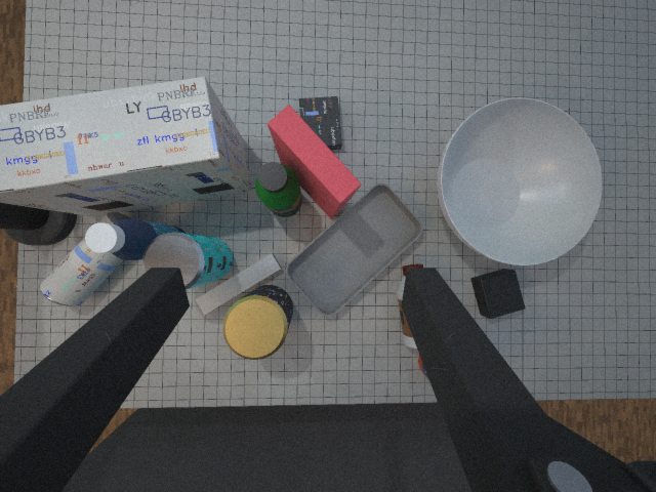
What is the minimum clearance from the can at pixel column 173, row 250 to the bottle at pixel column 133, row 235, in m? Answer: 0.006
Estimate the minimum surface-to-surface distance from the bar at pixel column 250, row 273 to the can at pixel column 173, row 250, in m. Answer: 0.007
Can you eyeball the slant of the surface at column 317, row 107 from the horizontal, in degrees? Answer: 0
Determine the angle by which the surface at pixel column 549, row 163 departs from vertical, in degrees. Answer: 40
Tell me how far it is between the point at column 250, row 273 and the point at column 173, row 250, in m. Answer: 0.126
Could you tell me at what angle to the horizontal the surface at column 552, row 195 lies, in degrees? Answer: 49
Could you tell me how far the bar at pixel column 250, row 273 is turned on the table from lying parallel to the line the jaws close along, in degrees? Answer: 31
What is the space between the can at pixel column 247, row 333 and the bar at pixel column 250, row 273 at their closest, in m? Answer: 0.006
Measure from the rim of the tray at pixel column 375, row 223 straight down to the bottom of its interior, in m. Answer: 0.023
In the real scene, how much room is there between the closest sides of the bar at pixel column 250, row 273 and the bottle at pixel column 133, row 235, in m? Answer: 0.068
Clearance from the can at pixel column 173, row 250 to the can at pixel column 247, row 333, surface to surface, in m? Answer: 0.045
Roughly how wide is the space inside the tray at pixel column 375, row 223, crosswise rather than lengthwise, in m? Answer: 0.097
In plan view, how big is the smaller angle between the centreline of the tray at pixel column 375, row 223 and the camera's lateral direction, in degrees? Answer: 42
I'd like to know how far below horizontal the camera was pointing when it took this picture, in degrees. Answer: 87
